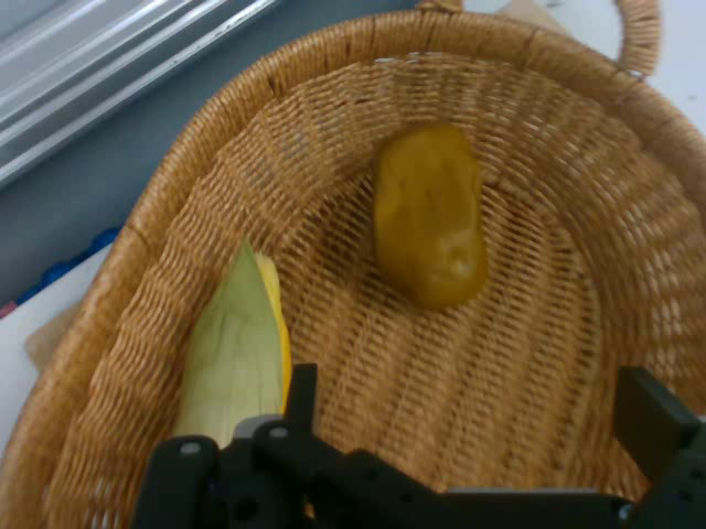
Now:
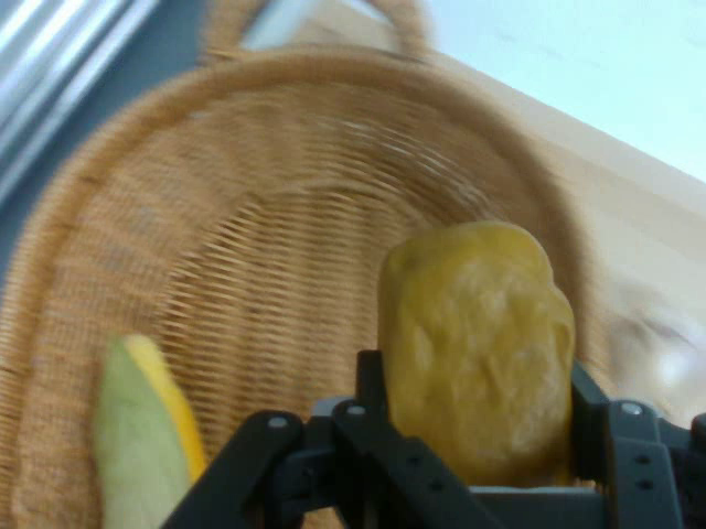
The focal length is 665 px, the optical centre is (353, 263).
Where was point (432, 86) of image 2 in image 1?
[640, 105]
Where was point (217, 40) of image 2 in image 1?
out of view
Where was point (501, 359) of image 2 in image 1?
out of view
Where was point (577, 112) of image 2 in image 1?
out of view
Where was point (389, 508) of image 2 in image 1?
on the gripper
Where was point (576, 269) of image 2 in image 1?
out of view
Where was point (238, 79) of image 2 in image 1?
[446, 33]
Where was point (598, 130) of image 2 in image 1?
out of view
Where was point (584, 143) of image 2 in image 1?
out of view
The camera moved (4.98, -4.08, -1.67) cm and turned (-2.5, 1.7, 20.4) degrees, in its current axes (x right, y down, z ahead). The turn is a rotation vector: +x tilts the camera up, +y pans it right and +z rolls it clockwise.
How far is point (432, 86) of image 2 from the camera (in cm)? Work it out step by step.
In image 1: (640, 105)
Lens distortion: small
Corrected for the turn = (640, 105) rotated by (2.5, -1.7, -20.4) degrees = (543, -11)
Parallax in x = 543 - 432 = 111 px
Pixels from centre = 543 - 353 = 190 px
Depth = (focal length · move right - pixels from centre · move ahead) / parallax = (665 · 4.98 - 190 · (-1.67)) / 111 = (3311.7 - (-317.3)) / 111 = 3629 / 111 = 32.7 cm
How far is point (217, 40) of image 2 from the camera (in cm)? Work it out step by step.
In image 1: out of view, so can't triangulate
Depth by eye ≈ 33.1 cm
